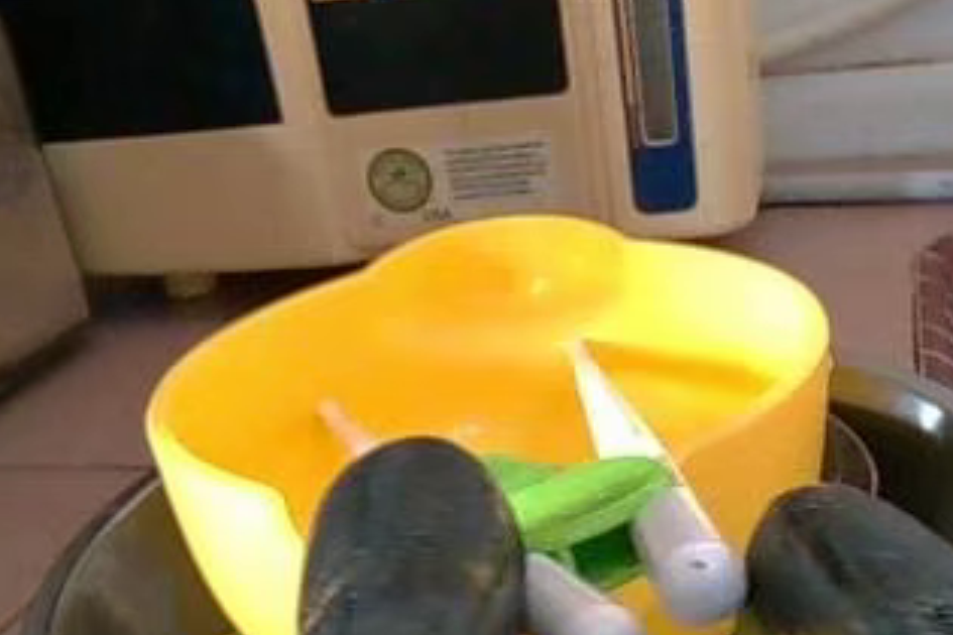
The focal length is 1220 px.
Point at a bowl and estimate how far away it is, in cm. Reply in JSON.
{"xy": [446, 340], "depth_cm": 24.8}
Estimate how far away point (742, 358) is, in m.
0.220
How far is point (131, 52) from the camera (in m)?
0.353
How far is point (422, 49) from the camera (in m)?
0.336
